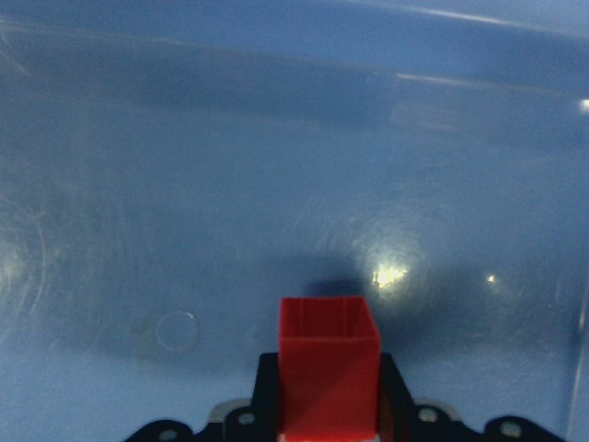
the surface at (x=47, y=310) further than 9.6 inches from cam no
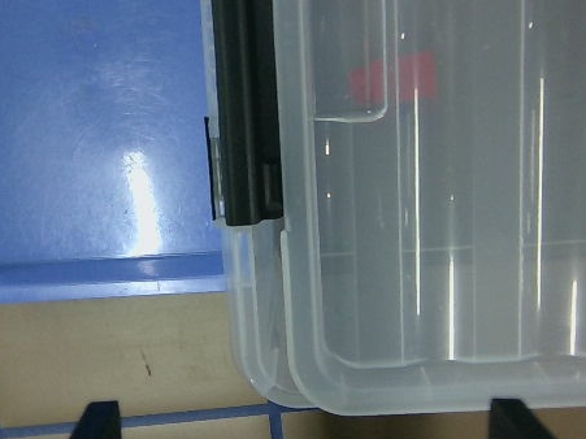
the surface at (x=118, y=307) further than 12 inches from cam yes
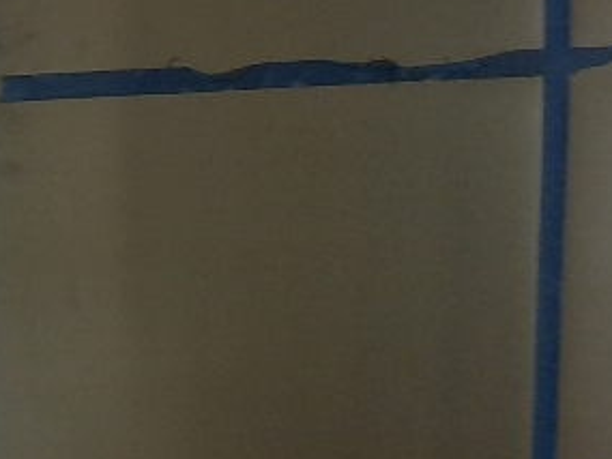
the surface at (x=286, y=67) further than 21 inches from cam no
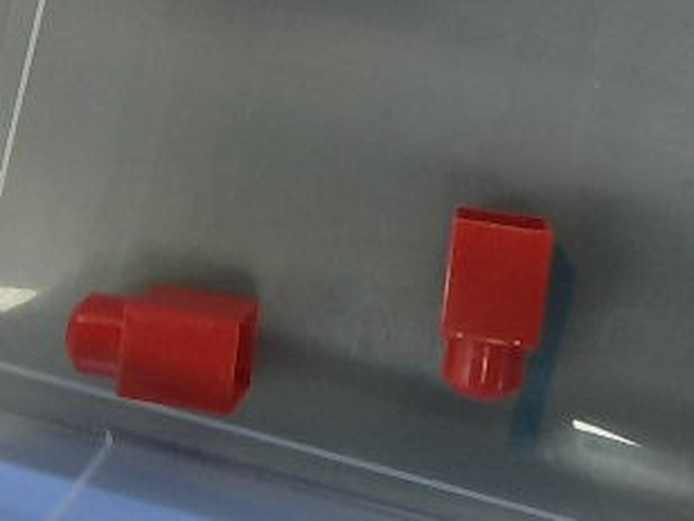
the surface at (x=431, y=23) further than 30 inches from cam no
